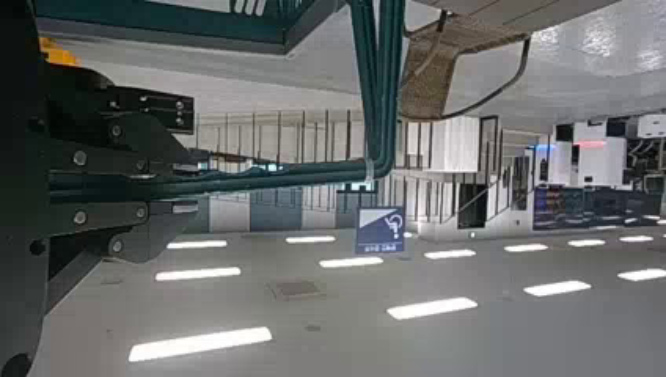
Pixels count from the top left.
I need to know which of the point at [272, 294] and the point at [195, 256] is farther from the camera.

The point at [195, 256] sits farther back.

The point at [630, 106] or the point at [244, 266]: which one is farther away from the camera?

I think the point at [244, 266].

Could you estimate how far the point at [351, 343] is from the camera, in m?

It's 3.33 m away.

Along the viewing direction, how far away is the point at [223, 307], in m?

4.13 m from the camera.

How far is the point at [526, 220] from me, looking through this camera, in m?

About 8.06 m from the camera.

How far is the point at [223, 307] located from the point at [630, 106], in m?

Approximately 5.80 m.

